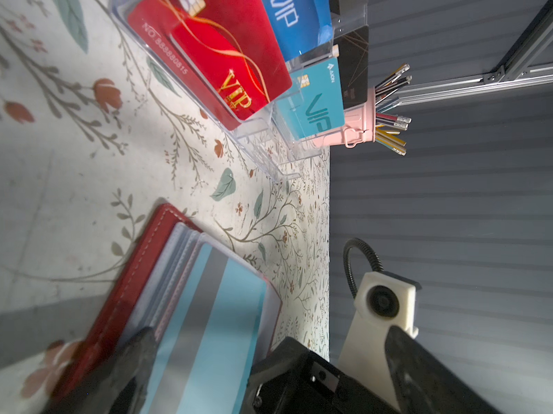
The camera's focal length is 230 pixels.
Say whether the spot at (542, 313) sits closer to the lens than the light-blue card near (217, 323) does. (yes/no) no
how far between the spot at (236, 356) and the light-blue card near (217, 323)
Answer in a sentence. The distance separating the spot at (236, 356) and the light-blue card near (217, 323) is roughly 22 mm.
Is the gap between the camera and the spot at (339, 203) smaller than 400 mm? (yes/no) no
